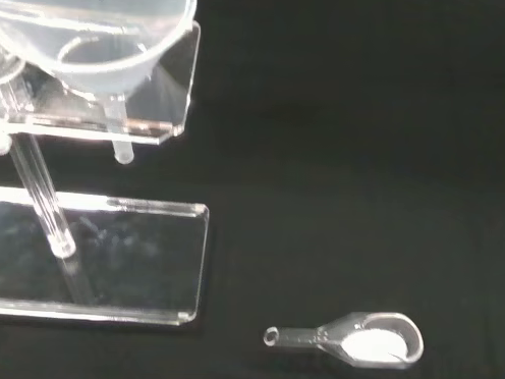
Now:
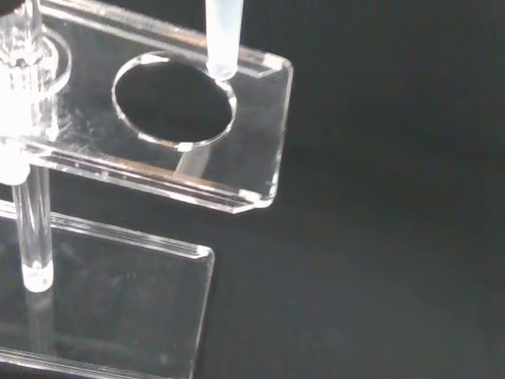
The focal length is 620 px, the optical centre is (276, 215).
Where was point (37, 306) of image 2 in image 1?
[68, 268]
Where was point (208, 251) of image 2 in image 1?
[203, 207]
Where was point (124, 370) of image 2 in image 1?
[143, 309]
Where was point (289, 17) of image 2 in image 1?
out of view
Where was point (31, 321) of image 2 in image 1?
[65, 281]
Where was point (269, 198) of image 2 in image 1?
[182, 125]
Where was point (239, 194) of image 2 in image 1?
[159, 126]
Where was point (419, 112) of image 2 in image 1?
[388, 58]
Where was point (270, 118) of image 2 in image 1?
[182, 66]
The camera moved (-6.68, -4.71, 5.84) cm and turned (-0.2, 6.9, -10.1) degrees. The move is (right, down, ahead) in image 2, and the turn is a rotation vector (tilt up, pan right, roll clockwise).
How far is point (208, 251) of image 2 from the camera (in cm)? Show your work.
In image 1: (203, 207)
Lens distortion: small
Without the rotation = (203, 207) rotated by (0.2, -6.9, 10.1) degrees = (129, 185)
Disparity in x = 129 - 208 = -79 px
Pixels from centre = 129 - 276 = -147 px
Depth = (focal length * move right - pixels from centre * move ahead) / disparity = (620 * (-6.68) - (-147) * 5.84) / (-79) = (-4141.6 - (-858.48)) / (-79) = -3283.12 / (-79) = 41.6 cm
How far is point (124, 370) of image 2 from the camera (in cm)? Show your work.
In image 1: (143, 309)
Lens distortion: small
Without the rotation = (143, 309) rotated by (0.2, -6.9, 10.1) degrees = (48, 278)
Disparity in y = 278 - 370 = -92 px
Pixels from centre = 278 - 215 = 63 px
Depth = (focal length * move down - pixels from centre * move ahead) / disparity = (620 * (-4.71) - 63 * 5.84) / (-92) = (-2920.2 - 367.92) / (-92) = -3288.12 / (-92) = 35.7 cm
